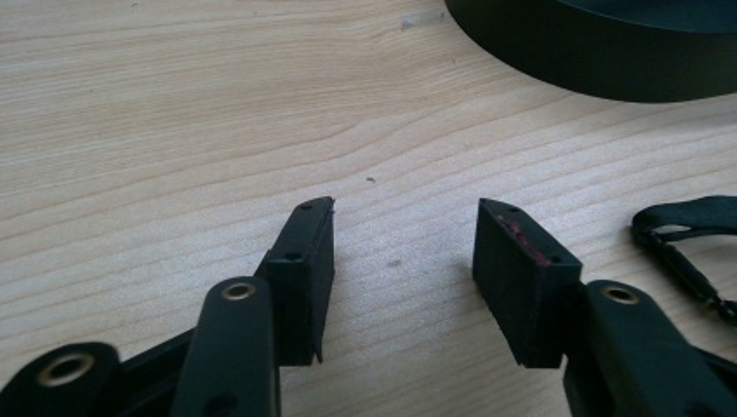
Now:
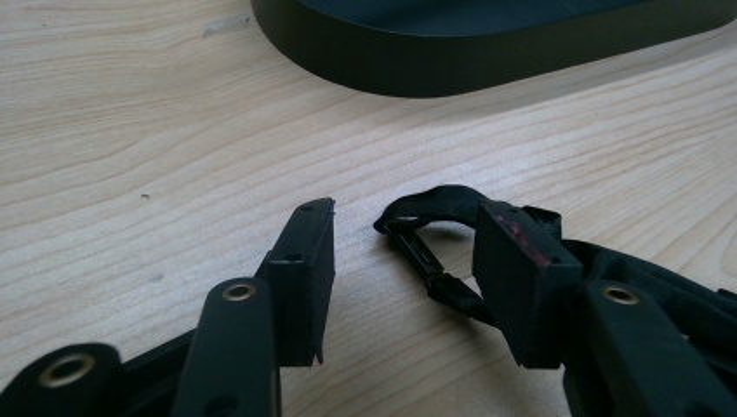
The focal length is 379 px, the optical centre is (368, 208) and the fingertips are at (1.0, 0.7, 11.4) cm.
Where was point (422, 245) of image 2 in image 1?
[684, 258]
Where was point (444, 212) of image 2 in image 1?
[727, 225]
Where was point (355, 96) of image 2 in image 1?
[568, 96]
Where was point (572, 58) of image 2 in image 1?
out of view
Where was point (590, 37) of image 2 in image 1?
out of view
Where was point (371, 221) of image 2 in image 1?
[614, 227]
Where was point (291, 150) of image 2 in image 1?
[511, 146]
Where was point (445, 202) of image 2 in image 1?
[726, 213]
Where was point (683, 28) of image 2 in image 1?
out of view
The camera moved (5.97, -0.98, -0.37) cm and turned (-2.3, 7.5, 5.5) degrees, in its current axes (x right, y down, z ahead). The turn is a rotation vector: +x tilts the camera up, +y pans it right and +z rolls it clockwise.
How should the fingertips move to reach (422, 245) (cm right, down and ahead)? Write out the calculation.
Match in image 1: (684, 258)
Lens distortion: small
Corrected for the turn = (684, 258) rotated by (2.3, -7.5, -5.5) degrees = (609, 213)
Shift in x = 609 - 422 = 187 px
Pixels from centre = 609 - 368 = 241 px
Depth = (focal length * move right - pixels from centre * move ahead) / shift = (379 * 5.97 - 241 * (-0.37)) / 187 = (2262.63 - (-89.17)) / 187 = 2351.8 / 187 = 12.6 cm
Right of the camera = (x - centre x) * depth / focal length = (422 - 368) * 12.6 / 379 = 1.8 cm
Down from the camera = (y - centre y) * depth / focal length = (245 - 208) * 12.6 / 379 = 1.2 cm
Offset = (right, down, depth) - fingertips = (1.8, 1.2, 12.6) - (1.0, 0.7, 11.4) = (0.8, 0.5, 1.2) cm
Between the fingers? maybe
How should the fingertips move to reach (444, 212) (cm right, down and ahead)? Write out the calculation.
Match in image 1: (727, 225)
Lens distortion: small
Corrected for the turn = (727, 225) rotated by (2.3, -7.5, -5.5) degrees = (642, 180)
Shift in x = 642 - 444 = 198 px
Pixels from centre = 642 - 368 = 274 px
Depth = (focal length * move right - pixels from centre * move ahead) / shift = (379 * 5.97 - 274 * (-0.37)) / 198 = (2262.63 - (-101.38)) / 198 = 2364.01 / 198 = 11.9 cm
Right of the camera = (x - centre x) * depth / focal length = (444 - 368) * 11.9 / 379 = 2.4 cm
Down from the camera = (y - centre y) * depth / focal length = (212 - 208) * 11.9 / 379 = 0.1 cm
Offset = (right, down, depth) - fingertips = (2.4, 0.1, 11.9) - (1.0, 0.7, 11.4) = (1.4, -0.6, 0.5) cm
Between the fingers? maybe
